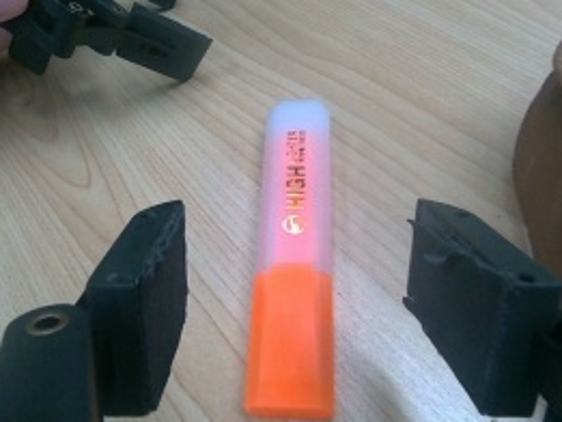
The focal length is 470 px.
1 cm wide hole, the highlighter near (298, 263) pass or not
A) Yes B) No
B)
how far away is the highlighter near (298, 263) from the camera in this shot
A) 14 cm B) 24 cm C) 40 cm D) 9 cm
A)
